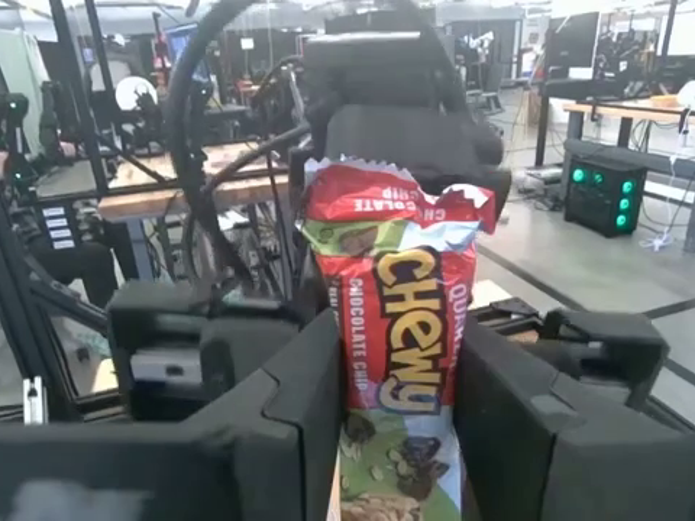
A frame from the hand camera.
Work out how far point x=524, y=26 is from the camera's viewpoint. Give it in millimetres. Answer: I'd estimate 4515 mm.
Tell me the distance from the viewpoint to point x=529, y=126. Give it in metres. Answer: That's 4.731 m.
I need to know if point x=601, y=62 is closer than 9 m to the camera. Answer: Yes
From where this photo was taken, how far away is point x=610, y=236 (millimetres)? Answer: 3457 mm, roughly.
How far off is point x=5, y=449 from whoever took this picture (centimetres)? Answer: It's 3.4 cm away.
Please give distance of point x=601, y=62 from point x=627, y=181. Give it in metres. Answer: It's about 1.176 m.
